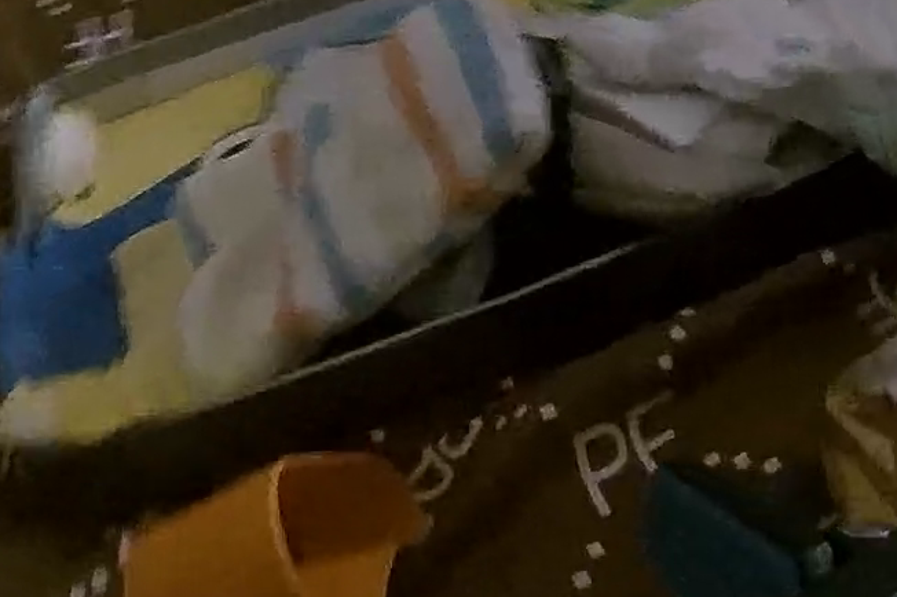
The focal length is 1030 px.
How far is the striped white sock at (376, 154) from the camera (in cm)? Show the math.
Physical size ≈ 15.0 cm
Edge pixels: (176, 313), (526, 37)
Apparent size = √((526 − 176)² + (313 − 37)²) = 446 px
Distance = focal length × physical size / apparent size = 1030 × 15.0 / 446 = 34.6 cm
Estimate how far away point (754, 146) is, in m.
0.319
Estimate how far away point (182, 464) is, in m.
0.302
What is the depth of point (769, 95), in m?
0.324
